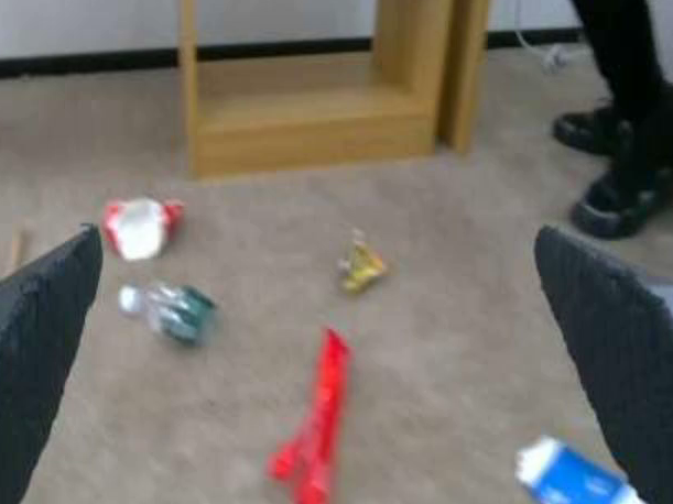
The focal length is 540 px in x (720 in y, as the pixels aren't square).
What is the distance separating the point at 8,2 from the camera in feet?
4.681

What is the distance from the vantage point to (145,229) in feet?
3.027

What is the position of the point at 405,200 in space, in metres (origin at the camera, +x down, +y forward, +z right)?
(-0.083, 1.152, 0.142)

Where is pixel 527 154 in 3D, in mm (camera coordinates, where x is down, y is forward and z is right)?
(-182, 1367, 465)

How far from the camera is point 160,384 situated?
2.399 feet

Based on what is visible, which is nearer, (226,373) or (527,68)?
(226,373)

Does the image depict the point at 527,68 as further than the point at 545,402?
Yes

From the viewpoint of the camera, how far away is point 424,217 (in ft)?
3.657

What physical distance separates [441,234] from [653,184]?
418 mm

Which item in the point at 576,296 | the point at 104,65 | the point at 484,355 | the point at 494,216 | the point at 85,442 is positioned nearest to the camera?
the point at 576,296

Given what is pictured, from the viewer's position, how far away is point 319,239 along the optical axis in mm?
1024

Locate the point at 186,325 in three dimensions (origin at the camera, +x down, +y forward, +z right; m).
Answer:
(0.082, 0.771, -0.225)

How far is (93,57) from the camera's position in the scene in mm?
1550

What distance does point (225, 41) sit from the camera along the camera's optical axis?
65.54 inches

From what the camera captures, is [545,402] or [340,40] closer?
[545,402]

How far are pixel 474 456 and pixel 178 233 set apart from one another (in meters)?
0.603

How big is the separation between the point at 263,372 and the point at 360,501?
0.682 feet

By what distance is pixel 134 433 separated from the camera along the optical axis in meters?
0.671

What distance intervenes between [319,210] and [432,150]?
1.218 feet

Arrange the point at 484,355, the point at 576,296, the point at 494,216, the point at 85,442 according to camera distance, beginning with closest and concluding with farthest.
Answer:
the point at 576,296, the point at 85,442, the point at 484,355, the point at 494,216

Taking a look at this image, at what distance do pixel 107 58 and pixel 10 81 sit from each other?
0.941ft

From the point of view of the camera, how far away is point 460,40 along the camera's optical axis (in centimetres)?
125.4

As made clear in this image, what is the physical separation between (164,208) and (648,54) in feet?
3.447
